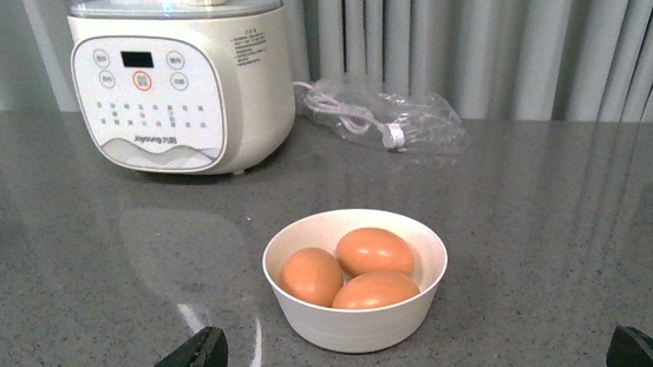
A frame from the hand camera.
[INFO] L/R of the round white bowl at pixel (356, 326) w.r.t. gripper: left
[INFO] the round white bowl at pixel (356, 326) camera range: 26.7 centimeters
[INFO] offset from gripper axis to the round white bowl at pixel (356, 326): left by 1.7 centimeters, down by 10.9 centimeters
